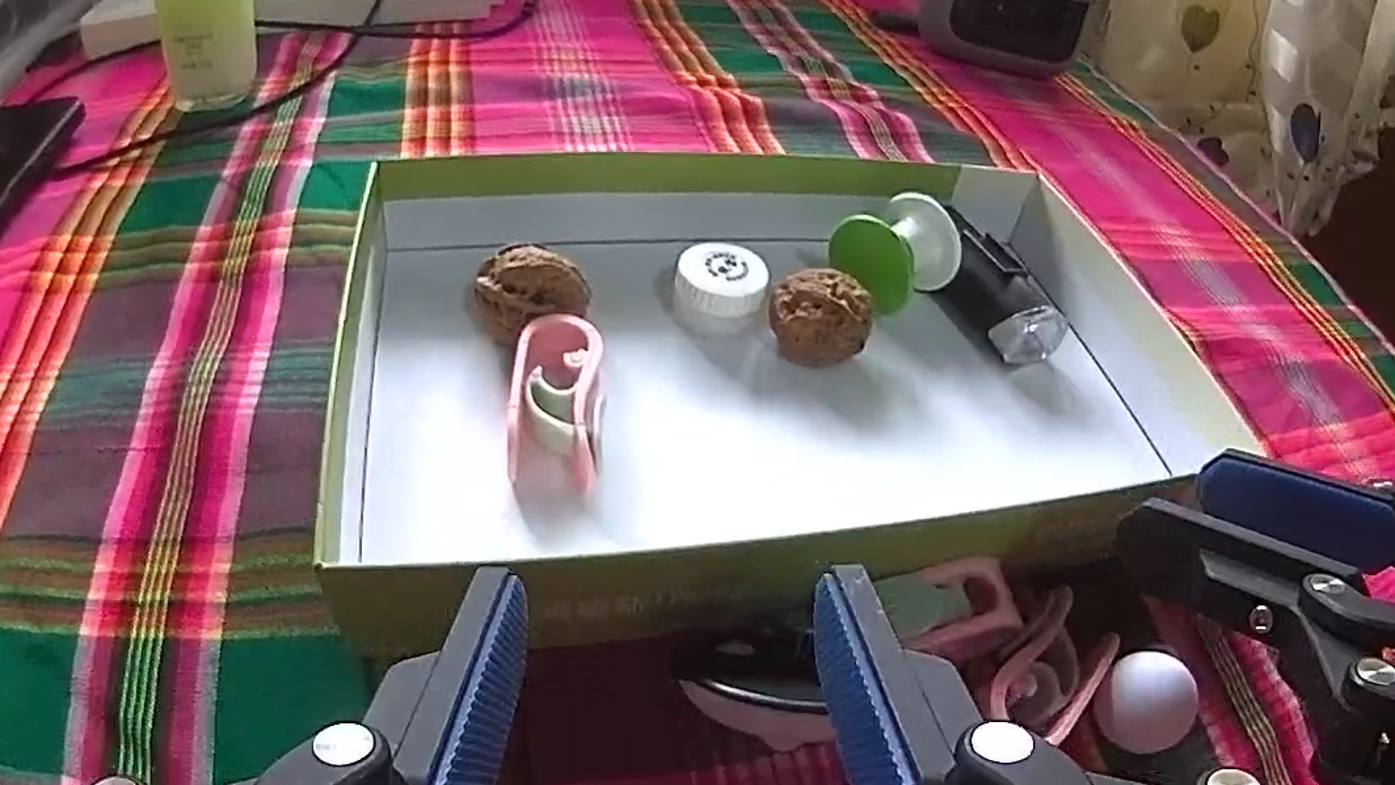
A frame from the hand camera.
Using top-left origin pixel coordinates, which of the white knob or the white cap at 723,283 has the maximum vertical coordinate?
the white knob
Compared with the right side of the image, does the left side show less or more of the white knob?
less
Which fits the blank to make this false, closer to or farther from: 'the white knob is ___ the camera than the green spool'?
farther from
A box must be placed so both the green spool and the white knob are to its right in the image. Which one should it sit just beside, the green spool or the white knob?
the green spool
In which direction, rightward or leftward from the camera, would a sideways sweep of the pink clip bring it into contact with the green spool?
rightward
